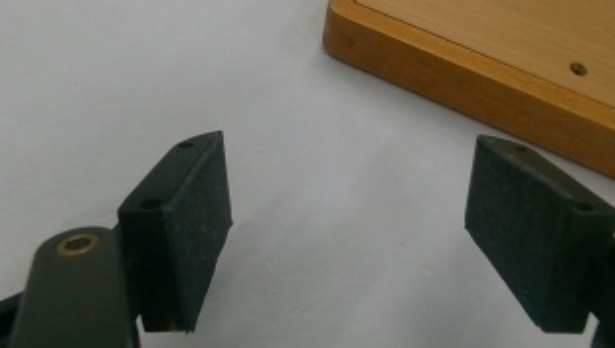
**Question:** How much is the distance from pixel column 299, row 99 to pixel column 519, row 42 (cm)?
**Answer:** 7.7 cm.

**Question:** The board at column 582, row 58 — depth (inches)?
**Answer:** 5.6 in.

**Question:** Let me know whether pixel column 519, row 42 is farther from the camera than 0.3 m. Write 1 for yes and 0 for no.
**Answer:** 0

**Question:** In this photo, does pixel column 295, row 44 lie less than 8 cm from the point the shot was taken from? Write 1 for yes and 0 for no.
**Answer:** 0

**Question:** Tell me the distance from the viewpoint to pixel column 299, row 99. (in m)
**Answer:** 0.150 m.

